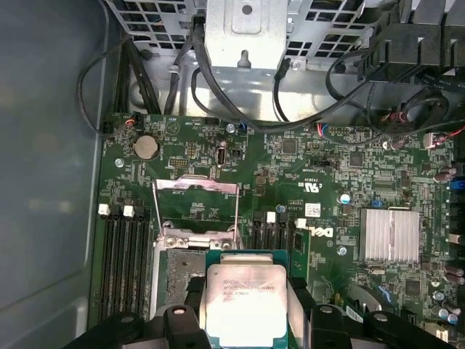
A grasp on the heatsink requires a jaw opening of about 4.7 cm.
